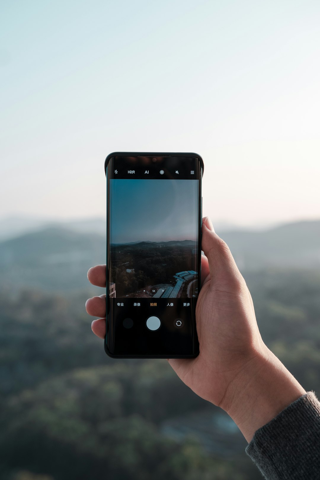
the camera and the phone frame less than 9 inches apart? No.
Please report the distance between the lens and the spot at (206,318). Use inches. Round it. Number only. 11
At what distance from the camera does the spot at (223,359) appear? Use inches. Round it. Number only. 11
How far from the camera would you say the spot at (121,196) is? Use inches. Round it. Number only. 12
